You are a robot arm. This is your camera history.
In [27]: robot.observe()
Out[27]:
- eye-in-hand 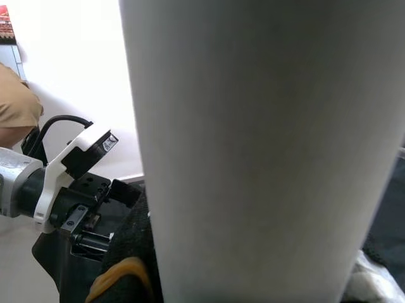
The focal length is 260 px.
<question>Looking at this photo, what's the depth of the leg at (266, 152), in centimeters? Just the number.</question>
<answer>4.7</answer>
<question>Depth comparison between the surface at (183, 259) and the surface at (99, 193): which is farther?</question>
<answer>surface at (99, 193)</answer>
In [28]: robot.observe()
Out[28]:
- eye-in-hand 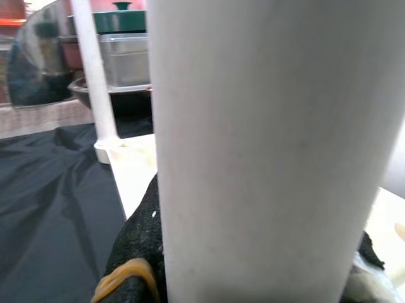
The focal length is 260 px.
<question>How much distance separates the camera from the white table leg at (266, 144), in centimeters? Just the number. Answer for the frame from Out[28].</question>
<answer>4.8</answer>
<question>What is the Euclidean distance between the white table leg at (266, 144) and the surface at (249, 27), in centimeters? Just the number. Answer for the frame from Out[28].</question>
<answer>2.1</answer>
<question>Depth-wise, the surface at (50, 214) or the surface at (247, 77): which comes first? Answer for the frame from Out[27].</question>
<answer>surface at (247, 77)</answer>
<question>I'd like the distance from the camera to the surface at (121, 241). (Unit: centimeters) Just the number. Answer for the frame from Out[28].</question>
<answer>6.5</answer>
